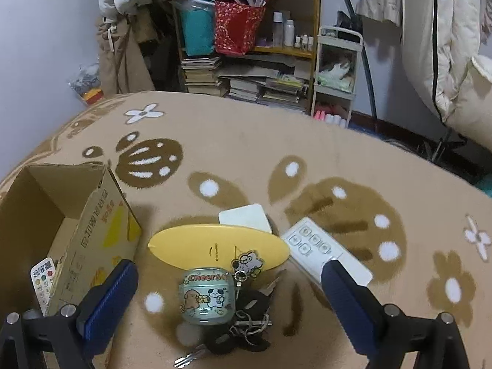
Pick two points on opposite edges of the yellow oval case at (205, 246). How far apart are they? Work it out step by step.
Actual size ≈ 14.7 cm
Edges: (147, 246), (288, 247)
Apparent size = √((288 − 147)² + (247 − 246)²) = 141 px
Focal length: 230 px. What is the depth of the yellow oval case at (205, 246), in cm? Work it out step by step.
Depth = focal length × actual size / apparent size = 230 × 14.7 / 141 = 24.0 cm
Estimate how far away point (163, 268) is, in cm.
23.5
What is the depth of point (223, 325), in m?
0.19
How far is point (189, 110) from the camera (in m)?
0.46
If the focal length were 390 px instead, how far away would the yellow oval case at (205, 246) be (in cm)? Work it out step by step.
Depth = focal length × actual size / apparent size = 390 × 14.7 / 141 = 40.7 cm
